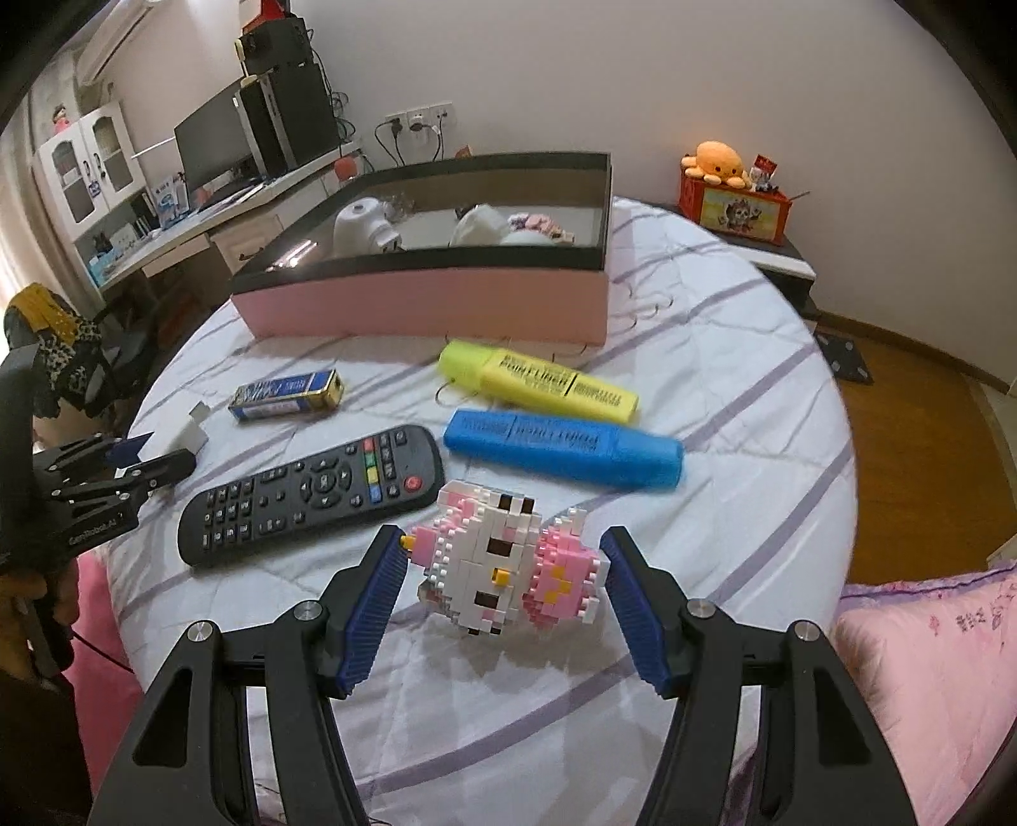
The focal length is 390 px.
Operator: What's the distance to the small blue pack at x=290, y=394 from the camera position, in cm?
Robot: 20.1
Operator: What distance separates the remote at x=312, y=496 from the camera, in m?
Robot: 0.160
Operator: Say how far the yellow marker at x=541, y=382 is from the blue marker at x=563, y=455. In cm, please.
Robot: 4.1
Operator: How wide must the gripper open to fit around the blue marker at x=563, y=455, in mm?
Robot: 26
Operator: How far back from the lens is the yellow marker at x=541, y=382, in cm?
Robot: 17.8
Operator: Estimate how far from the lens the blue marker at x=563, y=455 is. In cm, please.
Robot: 15.3
